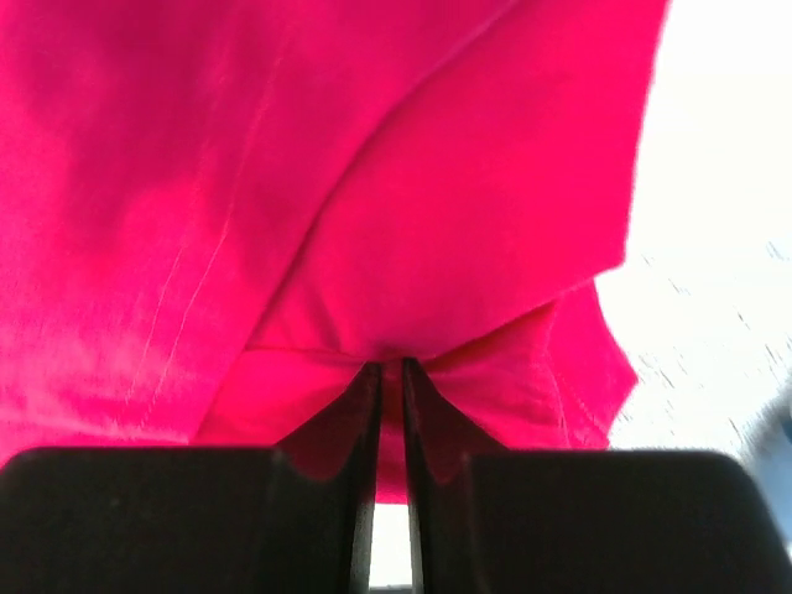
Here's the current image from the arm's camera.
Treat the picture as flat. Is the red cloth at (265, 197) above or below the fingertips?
above

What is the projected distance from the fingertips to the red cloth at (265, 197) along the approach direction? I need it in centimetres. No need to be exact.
1

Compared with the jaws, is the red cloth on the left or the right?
left

